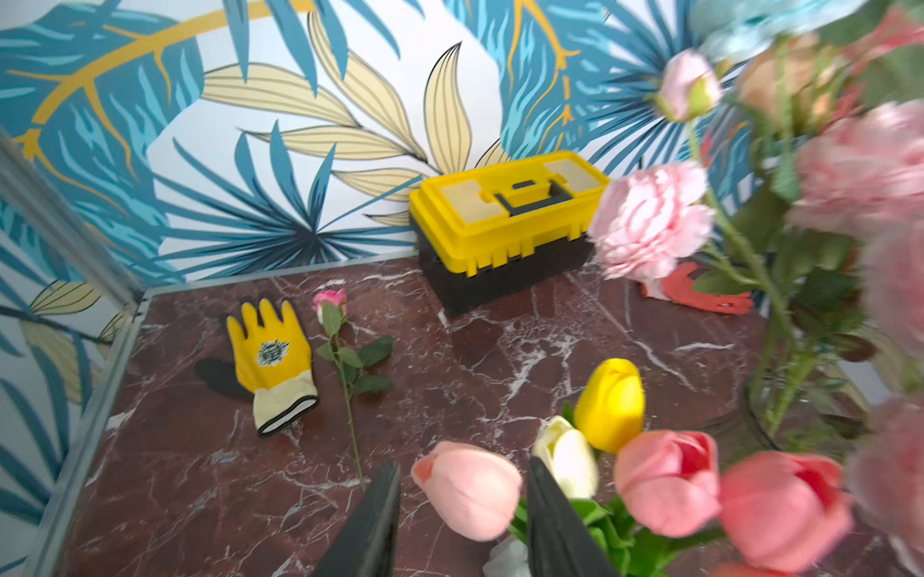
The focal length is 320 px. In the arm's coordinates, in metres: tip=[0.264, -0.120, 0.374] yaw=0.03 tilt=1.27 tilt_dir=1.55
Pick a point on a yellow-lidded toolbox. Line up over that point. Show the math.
Yellow-lidded toolbox: pixel (505, 217)
Where the gripper would land: (442, 514)
Error right in the picture ≈ 0.095 m
Error up in the picture ≈ 0.382 m
Picture right, in the arm's axes = (cos(yaw), sin(yaw)) = (cos(0.03), sin(0.03)) = (1.000, 0.030)
Picture up, in the arm's axes = (-sin(yaw), cos(yaw)) = (-0.030, 1.000)
Move = error right × picture right + error up × picture up = 0.095 × (1.000, 0.030) + 0.382 × (-0.030, 1.000) = (0.084, 0.385) m
New position = tip + move = (0.264, -0.120) + (0.084, 0.385) = (0.348, 0.265) m
Length of the move = √(0.084² + 0.385²) = 0.394 m
Lined up to begin with (within 0.02 m)? 0.394 ≥ 0.02, so no
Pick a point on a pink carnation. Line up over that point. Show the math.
Pink carnation: pixel (649, 225)
Where the gripper would land: (442, 514)
Error right in the picture ≈ 0.108 m
Error up in the picture ≈ 0.122 m
Picture right, in the arm's axes = (cos(yaw), sin(yaw)) = (cos(0.03), sin(0.03)) = (1.000, 0.030)
Picture up, in the arm's axes = (-sin(yaw), cos(yaw)) = (-0.030, 1.000)
Move = error right × picture right + error up × picture up = 0.108 × (1.000, 0.030) + 0.122 × (-0.030, 1.000) = (0.104, 0.125) m
New position = tip + move = (0.264, -0.120) + (0.104, 0.125) = (0.368, 0.005) m
Length of the move = √(0.104² + 0.125²) = 0.163 m
Lined up to begin with (within 0.02 m)? 0.163 ≥ 0.02, so no
